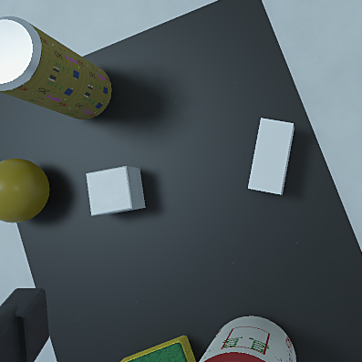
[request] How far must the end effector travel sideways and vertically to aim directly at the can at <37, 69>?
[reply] 5.2 inches to the left and 2.3 inches up
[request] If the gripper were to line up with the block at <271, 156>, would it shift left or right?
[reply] right
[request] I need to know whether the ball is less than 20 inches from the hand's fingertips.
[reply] yes
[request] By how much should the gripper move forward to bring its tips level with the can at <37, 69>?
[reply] 8.5 inches
